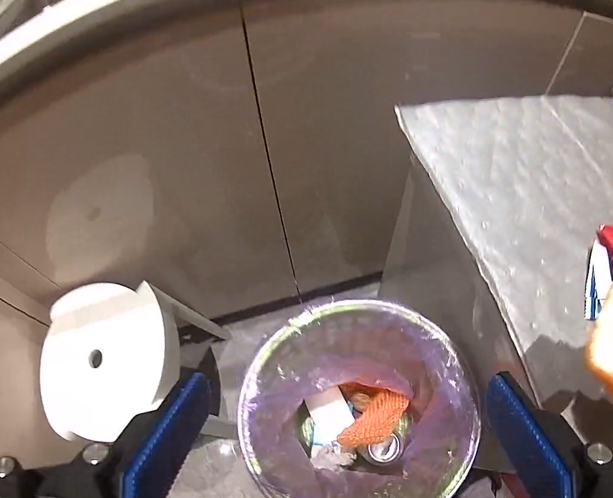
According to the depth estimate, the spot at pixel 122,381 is 51.6 cm from the camera.
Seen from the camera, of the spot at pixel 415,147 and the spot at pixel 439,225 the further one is the spot at pixel 439,225.
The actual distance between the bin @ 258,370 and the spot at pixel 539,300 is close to 29.3 cm.
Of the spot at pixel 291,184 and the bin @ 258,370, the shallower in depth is the bin @ 258,370.
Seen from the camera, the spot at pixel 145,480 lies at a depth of 6.6 cm.
